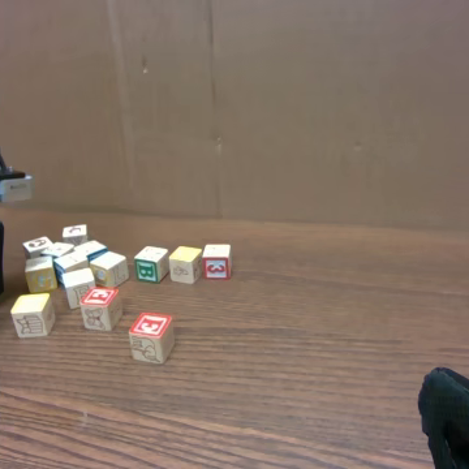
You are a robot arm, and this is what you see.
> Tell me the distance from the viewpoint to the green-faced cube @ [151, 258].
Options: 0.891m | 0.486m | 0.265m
0.486m
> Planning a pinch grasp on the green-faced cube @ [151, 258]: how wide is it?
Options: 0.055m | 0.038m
0.038m
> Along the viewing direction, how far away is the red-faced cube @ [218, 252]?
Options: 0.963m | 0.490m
0.490m
